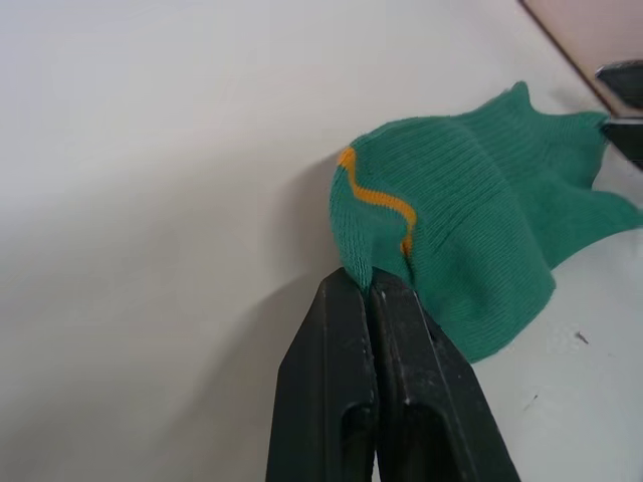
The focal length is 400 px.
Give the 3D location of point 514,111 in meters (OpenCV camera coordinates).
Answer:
(0.086, -0.057, 0.175)

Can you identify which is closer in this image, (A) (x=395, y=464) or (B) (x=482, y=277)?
(A) (x=395, y=464)

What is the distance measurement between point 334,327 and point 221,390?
46 mm

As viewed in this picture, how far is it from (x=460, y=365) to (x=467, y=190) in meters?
0.073

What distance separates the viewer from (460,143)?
12.9 cm

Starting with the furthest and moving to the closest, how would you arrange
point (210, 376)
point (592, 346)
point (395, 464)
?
point (592, 346), point (210, 376), point (395, 464)

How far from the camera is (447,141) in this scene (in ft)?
0.413

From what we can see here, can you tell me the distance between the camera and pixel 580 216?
160mm

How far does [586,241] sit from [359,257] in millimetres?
130

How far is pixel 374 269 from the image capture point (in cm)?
8.3

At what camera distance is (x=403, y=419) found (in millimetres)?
57

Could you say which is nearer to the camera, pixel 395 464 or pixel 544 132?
pixel 395 464

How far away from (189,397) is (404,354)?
0.191 feet

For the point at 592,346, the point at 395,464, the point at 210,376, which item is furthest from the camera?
the point at 592,346

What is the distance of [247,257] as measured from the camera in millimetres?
116

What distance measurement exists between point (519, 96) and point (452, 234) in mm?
105

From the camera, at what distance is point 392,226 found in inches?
4.39

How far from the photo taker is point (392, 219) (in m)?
0.113

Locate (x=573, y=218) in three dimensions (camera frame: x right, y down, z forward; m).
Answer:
(0.101, -0.009, 0.158)

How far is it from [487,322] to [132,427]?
95 millimetres

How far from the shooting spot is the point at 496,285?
0.379ft

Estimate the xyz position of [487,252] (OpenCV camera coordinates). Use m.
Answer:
(0.050, 0.004, 0.118)
